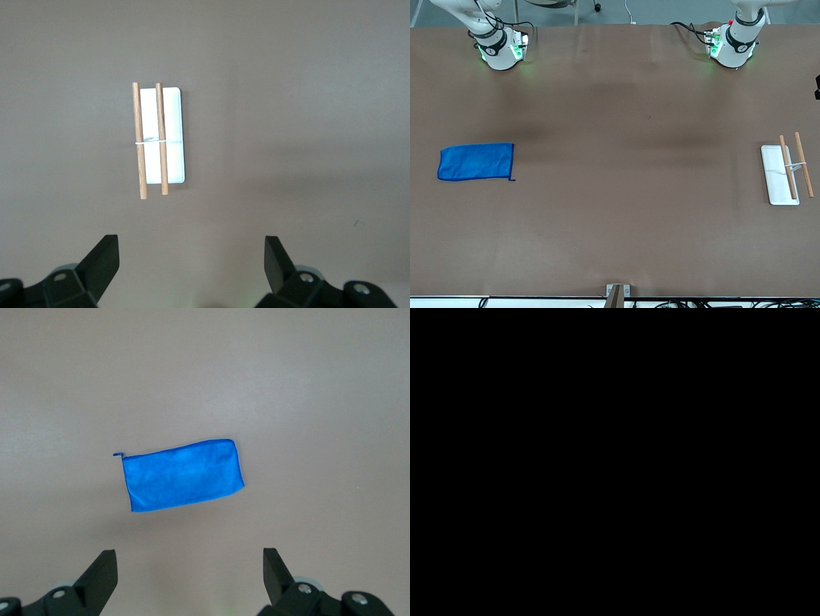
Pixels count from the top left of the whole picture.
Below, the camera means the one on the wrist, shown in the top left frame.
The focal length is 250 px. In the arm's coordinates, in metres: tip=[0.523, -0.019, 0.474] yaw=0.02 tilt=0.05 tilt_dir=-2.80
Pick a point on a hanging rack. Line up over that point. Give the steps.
Hanging rack: at (161, 137)
Spot straight below the gripper: (211, 161)
Gap right in the image: about -0.106 m
Gap up in the image: about 0.066 m
Image right, in the arm's axes = (cos(yaw), sin(yaw)) = (cos(0.02), sin(0.02)) = (1.000, 0.020)
Image up, in the arm's axes = (-sin(yaw), cos(yaw)) = (-0.020, 1.000)
Move = gap right * image right + gap up * image up = -0.106 * (1.000, 0.020) + 0.066 * (-0.020, 1.000) = (-0.107, 0.064) m
New position = tip + move = (0.523, -0.019) + (-0.107, 0.064) = (0.416, 0.045) m
Distance to move = sqrt((-0.107)^2 + 0.064^2) = 0.125 m
Lined up before the move (within 0.02 m)? 0.125 >= 0.02, so no
